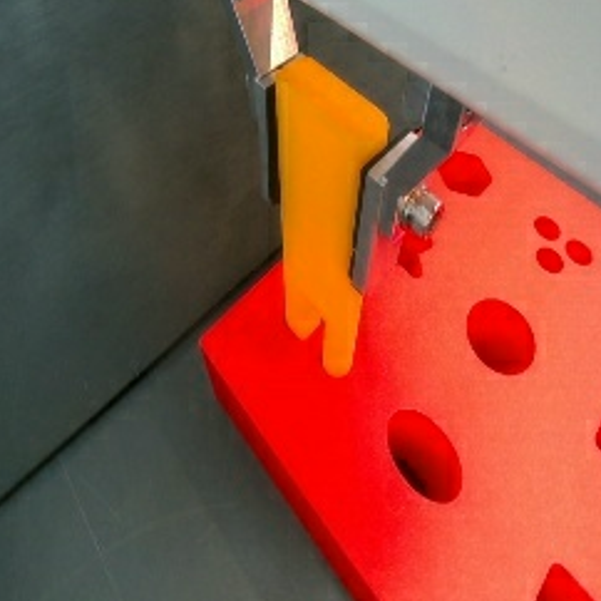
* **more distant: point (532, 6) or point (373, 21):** Point (373, 21)
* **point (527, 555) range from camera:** 162 mm
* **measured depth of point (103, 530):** 212 mm
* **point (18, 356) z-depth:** 215 mm
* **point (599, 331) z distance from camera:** 211 mm
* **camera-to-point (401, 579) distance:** 158 mm
